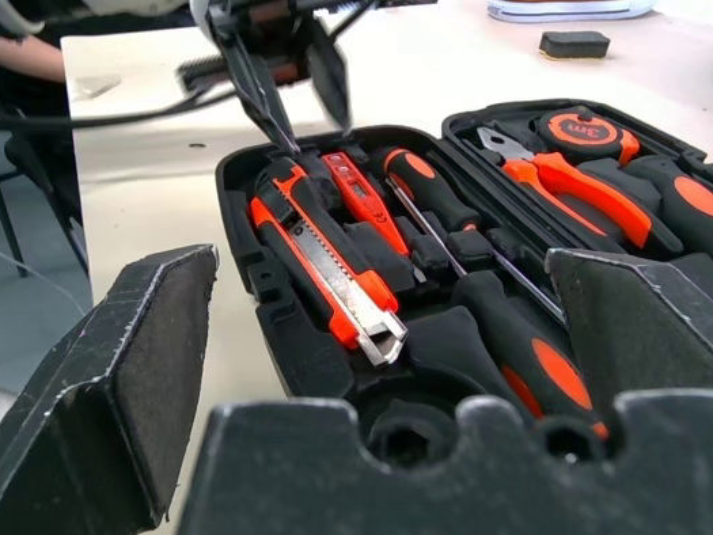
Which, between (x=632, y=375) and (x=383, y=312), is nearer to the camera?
(x=632, y=375)

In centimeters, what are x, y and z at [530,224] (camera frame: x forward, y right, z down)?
(26.8, 8.7, -2.2)

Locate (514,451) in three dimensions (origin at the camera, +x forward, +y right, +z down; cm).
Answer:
(4.7, 1.4, 1.6)

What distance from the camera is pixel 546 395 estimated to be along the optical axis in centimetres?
19.7

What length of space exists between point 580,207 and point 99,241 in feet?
0.896

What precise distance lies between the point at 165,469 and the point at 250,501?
33 millimetres

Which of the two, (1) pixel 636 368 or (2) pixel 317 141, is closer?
(1) pixel 636 368

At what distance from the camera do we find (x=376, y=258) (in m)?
0.259

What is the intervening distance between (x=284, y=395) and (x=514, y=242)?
133 millimetres

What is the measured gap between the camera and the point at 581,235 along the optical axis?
264 millimetres

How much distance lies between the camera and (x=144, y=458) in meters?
0.065

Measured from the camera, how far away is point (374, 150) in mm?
356

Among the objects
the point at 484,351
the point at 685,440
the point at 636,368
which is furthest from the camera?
the point at 484,351

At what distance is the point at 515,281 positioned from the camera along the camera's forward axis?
10.01 inches

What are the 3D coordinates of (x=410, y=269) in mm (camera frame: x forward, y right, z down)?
(256, 26, 1)

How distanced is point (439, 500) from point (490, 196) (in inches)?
10.47

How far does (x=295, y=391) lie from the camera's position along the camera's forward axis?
19.9 cm

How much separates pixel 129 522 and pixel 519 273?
0.217 meters

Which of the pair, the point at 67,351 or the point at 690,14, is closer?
the point at 67,351

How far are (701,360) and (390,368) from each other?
15.4 cm

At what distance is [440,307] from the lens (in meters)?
0.256

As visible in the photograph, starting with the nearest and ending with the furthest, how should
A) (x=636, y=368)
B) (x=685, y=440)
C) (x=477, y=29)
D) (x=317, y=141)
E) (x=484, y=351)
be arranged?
(x=685, y=440) < (x=636, y=368) < (x=484, y=351) < (x=317, y=141) < (x=477, y=29)

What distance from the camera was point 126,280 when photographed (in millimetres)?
74
